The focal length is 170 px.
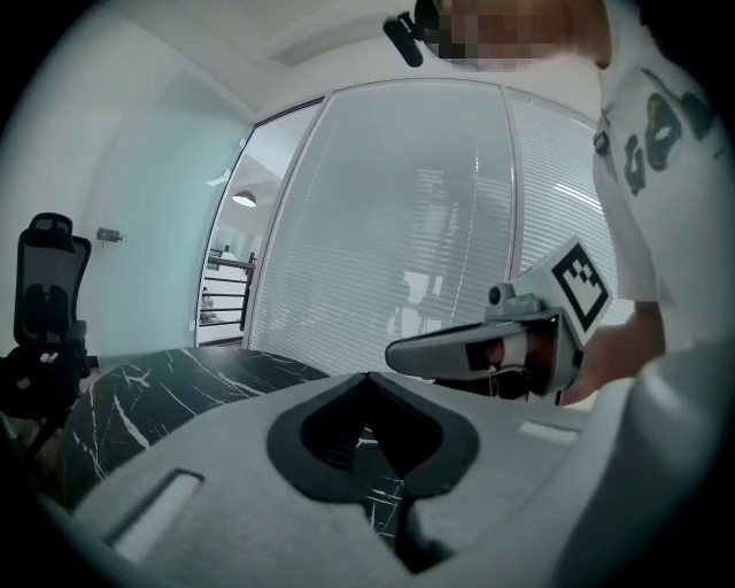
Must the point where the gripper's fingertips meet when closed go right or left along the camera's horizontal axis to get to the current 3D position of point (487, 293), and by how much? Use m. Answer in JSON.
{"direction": "right", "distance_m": 0.421}

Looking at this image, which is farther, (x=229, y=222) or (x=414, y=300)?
(x=229, y=222)

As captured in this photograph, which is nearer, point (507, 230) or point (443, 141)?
point (507, 230)

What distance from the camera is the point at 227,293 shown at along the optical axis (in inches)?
73.70

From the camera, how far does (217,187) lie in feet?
3.769

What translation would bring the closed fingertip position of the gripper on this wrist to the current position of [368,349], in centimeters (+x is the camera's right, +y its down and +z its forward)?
(-0.2, 18.9, 56.6)

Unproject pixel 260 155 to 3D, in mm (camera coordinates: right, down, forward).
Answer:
(-1238, -1563, 1522)

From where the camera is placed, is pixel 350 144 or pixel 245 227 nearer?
pixel 350 144

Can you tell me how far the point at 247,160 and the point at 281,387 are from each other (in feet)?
8.019

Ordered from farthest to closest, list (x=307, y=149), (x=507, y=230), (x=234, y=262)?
1. (x=234, y=262)
2. (x=307, y=149)
3. (x=507, y=230)

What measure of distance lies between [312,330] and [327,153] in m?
0.933

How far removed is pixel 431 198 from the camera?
618 millimetres

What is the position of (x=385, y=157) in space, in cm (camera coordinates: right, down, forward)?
(8.6, -61.1, 68.5)

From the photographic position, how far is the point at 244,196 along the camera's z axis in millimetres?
2651

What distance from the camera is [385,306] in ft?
2.176

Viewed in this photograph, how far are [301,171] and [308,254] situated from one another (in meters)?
0.516

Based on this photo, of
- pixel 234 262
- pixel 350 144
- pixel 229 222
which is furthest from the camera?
pixel 229 222

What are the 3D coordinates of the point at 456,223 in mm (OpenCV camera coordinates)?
(338, -250, 586)

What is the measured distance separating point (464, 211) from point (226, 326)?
107.49 inches

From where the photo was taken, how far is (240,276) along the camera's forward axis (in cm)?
200.4

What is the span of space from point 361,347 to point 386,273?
1.033ft

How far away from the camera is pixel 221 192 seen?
3.929 ft

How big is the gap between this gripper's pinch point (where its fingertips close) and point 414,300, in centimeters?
54.6

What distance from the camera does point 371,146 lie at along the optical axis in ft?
2.330

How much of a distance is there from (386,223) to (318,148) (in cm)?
66.4

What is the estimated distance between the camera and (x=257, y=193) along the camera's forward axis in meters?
2.687

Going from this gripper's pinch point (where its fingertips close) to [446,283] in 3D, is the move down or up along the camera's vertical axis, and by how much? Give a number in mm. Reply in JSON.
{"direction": "up", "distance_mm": 77}
